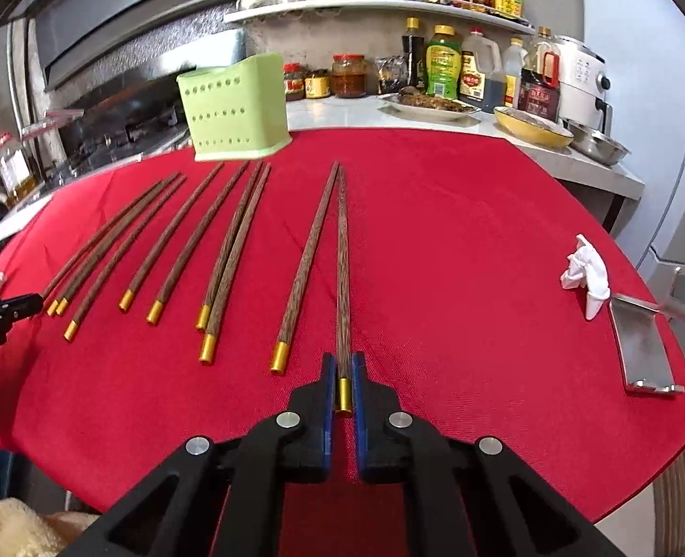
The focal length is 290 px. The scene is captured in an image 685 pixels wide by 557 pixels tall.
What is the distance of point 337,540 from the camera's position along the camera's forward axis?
7.7 cm

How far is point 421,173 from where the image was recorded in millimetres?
286

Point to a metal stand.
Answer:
(647,346)

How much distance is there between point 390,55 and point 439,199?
69.7cm

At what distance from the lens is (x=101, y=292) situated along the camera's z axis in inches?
7.00

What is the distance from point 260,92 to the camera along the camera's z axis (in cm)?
29.2

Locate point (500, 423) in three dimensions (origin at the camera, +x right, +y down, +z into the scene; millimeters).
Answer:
(72, 65, 107)

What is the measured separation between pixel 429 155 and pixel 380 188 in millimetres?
120

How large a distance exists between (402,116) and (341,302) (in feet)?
1.607

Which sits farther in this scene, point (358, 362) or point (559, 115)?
point (559, 115)

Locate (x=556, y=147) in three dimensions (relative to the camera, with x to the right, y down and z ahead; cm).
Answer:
(42.3, -26.4, 42.1)

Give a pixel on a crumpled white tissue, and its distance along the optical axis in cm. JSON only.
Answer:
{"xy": [587, 272], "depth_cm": 14.2}

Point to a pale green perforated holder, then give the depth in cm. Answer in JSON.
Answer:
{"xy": [234, 113], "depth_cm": 31.0}

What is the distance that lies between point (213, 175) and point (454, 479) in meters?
0.357

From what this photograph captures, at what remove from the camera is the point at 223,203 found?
0.257 m

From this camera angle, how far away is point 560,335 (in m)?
0.137

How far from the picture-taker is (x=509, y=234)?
209mm

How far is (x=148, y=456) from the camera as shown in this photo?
0.318ft

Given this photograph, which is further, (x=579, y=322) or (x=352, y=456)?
(x=579, y=322)

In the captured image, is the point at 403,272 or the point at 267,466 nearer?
the point at 267,466
